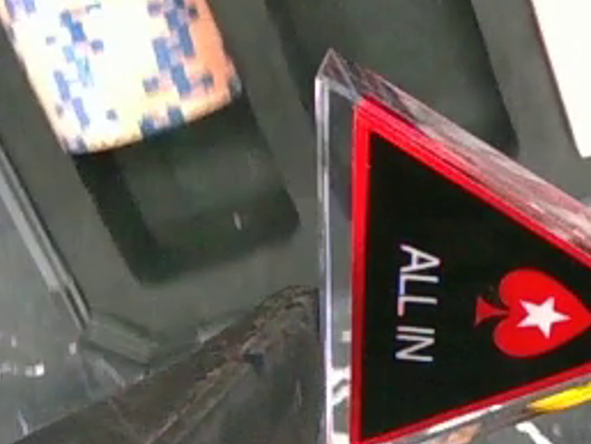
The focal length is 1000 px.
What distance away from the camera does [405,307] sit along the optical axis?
0.142 m

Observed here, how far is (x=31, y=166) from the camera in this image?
0.230m

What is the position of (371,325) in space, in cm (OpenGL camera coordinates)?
(1.1, -1.5, -14.4)

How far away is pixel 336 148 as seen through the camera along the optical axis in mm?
137

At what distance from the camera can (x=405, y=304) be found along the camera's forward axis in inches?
5.56

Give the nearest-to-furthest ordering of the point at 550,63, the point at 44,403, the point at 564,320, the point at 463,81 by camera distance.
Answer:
the point at 564,320 < the point at 550,63 < the point at 463,81 < the point at 44,403

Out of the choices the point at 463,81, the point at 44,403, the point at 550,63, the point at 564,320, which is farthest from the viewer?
the point at 44,403

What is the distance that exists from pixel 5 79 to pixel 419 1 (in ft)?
0.289

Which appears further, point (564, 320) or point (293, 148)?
point (293, 148)

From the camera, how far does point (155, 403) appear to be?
0.344ft

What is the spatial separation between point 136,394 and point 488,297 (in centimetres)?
5.2

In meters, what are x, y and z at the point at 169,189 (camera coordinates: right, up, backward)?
(-0.028, 0.008, -0.249)

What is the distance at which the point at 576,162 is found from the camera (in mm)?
215

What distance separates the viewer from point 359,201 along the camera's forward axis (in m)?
0.137

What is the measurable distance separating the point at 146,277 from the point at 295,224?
0.116 feet

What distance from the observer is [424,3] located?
0.228 metres

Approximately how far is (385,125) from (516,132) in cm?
9.5

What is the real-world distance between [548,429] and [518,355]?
174 mm

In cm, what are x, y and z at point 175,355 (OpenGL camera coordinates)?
(-2.6, -3.1, -24.4)

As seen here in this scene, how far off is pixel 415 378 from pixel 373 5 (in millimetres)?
111

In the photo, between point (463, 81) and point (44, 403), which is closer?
point (463, 81)

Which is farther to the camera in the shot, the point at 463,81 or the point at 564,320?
the point at 463,81

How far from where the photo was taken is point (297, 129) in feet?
0.727
